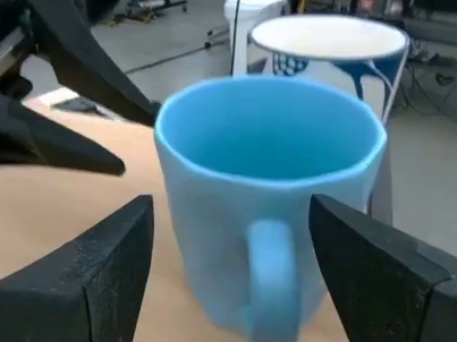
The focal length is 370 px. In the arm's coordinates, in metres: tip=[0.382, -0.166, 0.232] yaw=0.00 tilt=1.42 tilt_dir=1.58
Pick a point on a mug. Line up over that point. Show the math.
Mug: pixel (344, 51)
Going straight down, the gripper lands at: (236, 240)
Error right in the image ~ 0.059 m
Error up in the image ~ 0.090 m
Image right, in the arm's axes = (cos(yaw), sin(yaw)) = (cos(0.00), sin(0.00)) = (1.000, 0.000)
Image up, in the arm's axes = (-sin(yaw), cos(yaw)) = (0.000, 1.000)
Move = error right * image right + error up * image up = 0.059 * (1.000, 0.000) + 0.090 * (0.000, 1.000) = (0.059, 0.090) m
Goal = tip + move = (0.382, -0.166) + (0.059, 0.090) = (0.441, -0.076) m
Length of the move = sqrt(0.059**2 + 0.090**2) = 0.108 m
Lined up before the move (within 0.02 m)? 0.108 >= 0.02, so no
